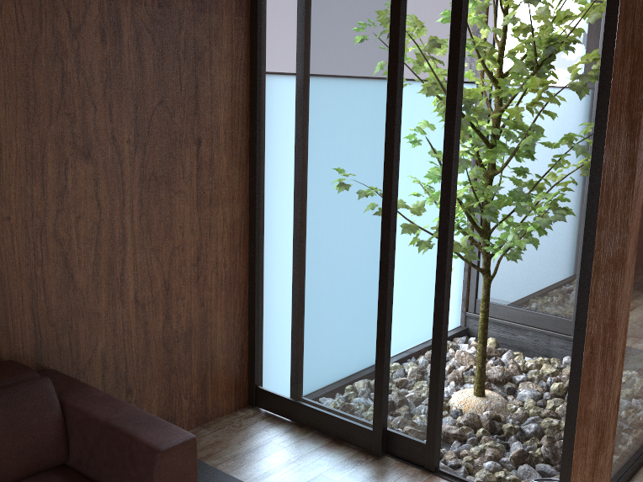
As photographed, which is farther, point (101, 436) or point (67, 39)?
point (67, 39)

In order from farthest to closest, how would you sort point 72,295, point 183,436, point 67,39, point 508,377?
point 508,377 > point 72,295 > point 67,39 > point 183,436

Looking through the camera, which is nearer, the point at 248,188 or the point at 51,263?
the point at 51,263

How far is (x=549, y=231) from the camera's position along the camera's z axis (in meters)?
4.64

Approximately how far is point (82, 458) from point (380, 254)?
4.22 feet

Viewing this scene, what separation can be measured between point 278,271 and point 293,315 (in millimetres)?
207

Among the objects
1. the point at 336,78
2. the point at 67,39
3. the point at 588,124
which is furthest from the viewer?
the point at 588,124

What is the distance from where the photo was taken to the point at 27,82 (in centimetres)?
246

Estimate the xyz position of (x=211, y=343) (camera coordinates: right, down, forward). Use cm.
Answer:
(-48, 45, 328)

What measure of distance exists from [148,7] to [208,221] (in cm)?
89

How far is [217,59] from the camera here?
3066 millimetres

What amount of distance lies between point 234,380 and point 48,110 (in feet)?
4.91

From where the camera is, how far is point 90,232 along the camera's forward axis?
2731 mm

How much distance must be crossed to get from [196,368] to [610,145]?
1.92 m

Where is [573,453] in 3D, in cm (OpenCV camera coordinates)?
(86, 73, 253)

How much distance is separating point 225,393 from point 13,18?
71.1 inches

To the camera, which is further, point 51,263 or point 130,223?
point 130,223

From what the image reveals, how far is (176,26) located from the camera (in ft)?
9.46

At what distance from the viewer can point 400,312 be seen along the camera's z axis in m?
2.95

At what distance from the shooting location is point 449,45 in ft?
8.62

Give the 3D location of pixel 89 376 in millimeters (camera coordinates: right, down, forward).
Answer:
(-871, 509, 2821)

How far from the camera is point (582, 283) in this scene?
242cm

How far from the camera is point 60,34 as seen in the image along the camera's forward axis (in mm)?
2526
